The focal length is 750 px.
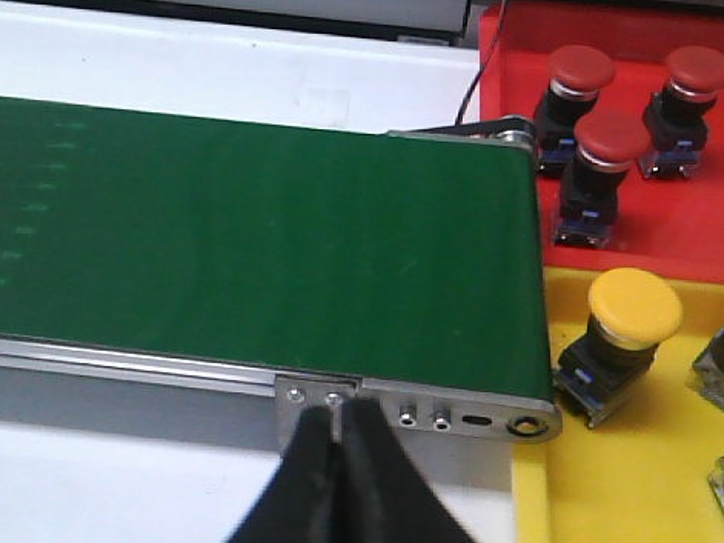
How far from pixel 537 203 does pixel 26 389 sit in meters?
0.264

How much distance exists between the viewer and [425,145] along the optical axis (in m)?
0.389

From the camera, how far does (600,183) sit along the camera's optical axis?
0.403 meters

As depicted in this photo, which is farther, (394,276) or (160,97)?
(160,97)

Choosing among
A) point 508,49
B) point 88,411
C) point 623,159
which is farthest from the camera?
point 508,49

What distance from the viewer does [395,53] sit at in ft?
1.851

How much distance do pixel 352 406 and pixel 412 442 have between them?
0.852ft

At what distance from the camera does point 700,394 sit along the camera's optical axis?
1.252 ft

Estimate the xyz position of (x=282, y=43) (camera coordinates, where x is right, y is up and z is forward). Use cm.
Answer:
(-6.0, 17.1, 56.4)

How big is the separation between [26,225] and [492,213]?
21.5 centimetres

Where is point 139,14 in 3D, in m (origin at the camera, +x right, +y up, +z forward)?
(-0.173, 0.200, 0.581)

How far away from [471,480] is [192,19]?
415 mm

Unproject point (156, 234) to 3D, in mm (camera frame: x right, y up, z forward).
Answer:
(-94, 17, 341)

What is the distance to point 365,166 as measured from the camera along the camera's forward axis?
37.6 centimetres

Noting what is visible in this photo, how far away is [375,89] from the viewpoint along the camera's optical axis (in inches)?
21.06

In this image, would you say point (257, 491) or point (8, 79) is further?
point (8, 79)

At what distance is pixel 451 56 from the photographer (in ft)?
1.852

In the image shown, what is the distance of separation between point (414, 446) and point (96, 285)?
6.44 inches

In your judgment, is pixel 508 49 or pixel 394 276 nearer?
pixel 394 276

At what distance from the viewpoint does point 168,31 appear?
56.7 cm

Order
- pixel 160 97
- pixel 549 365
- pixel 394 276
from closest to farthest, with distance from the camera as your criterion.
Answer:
pixel 549 365 < pixel 394 276 < pixel 160 97

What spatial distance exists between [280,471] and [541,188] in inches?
15.91

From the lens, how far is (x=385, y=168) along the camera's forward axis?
37.6cm
